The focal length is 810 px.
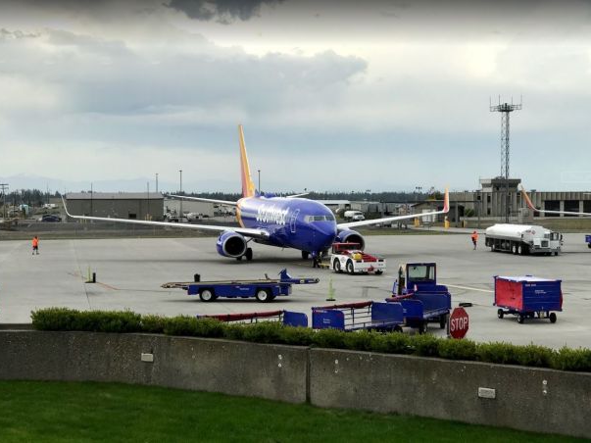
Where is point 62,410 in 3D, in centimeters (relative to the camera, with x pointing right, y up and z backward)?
(-620, -501, -2153)

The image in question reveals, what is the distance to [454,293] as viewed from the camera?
47.3 meters

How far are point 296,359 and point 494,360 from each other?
5454 mm

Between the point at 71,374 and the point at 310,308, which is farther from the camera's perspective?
the point at 310,308

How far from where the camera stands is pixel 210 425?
20072 mm

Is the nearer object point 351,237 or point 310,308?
point 310,308

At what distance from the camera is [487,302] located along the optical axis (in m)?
43.0

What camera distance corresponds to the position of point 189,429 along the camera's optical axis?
19758 millimetres

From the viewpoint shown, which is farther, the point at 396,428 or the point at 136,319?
the point at 136,319

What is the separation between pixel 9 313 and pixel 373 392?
76.5 feet

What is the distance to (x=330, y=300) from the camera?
4344cm

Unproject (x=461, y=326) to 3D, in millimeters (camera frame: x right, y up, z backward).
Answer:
(5979, -3804, -29299)

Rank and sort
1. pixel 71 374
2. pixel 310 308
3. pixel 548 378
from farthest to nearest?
pixel 310 308 → pixel 71 374 → pixel 548 378

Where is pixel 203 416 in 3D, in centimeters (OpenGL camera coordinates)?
(-238, -503, -2098)

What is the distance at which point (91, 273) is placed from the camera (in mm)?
60173

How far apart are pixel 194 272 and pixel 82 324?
36612mm

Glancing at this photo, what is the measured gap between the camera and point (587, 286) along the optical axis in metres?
50.0

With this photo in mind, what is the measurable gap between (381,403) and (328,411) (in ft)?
4.76

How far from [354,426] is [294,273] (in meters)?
39.1

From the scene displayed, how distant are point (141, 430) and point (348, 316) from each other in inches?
662

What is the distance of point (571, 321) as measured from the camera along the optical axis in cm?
3588

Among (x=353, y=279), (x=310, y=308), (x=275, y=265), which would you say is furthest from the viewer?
(x=275, y=265)

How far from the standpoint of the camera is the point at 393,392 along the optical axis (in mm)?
21320
